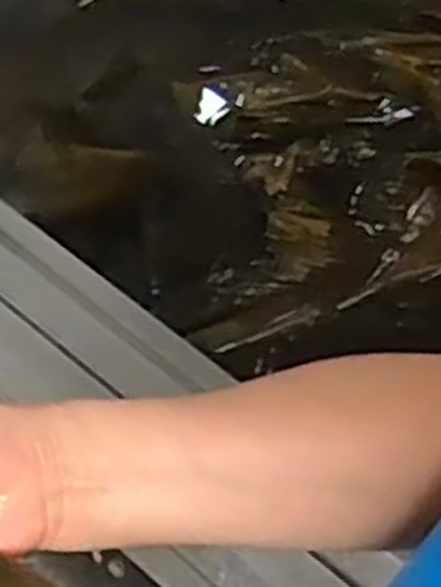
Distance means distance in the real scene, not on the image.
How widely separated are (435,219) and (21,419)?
2.652 feet

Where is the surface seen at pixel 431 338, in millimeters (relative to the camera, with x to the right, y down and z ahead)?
(221, 45, 1043)

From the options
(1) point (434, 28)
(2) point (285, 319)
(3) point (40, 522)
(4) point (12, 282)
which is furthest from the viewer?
(1) point (434, 28)

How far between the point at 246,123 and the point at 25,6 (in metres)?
0.400

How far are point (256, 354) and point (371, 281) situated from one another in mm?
162

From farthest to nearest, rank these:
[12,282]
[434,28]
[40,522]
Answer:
[434,28]
[12,282]
[40,522]

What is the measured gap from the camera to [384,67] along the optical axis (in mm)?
1246

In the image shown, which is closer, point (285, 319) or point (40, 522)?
point (40, 522)

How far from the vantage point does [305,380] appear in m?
0.435

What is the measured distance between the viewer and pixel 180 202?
113.9 cm

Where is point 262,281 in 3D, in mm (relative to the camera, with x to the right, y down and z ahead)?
(45, -14, 1062)

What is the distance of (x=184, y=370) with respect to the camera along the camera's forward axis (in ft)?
2.337

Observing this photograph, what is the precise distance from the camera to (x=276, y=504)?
419mm

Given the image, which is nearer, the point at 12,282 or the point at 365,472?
the point at 365,472

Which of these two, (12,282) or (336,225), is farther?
(336,225)

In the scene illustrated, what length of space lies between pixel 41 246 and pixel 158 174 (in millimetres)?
405

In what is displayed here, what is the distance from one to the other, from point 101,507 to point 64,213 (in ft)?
2.600

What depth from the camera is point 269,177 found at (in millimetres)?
1131

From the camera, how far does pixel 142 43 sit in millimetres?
1435

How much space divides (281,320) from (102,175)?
0.292 m

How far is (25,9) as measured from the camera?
1351 mm

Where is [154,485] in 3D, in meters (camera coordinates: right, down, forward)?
(-0.027, 0.078, 0.413)

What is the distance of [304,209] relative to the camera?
1.120 meters
